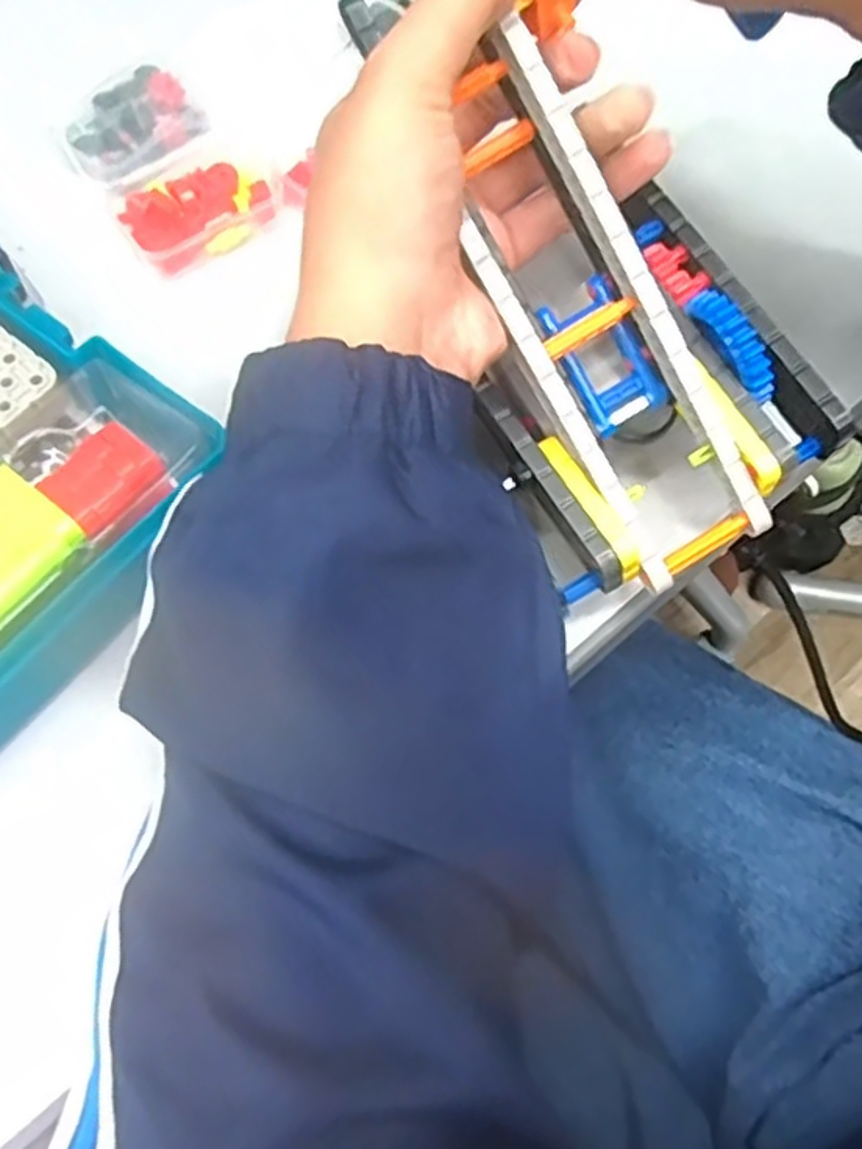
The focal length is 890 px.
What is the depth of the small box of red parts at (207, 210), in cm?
36.2
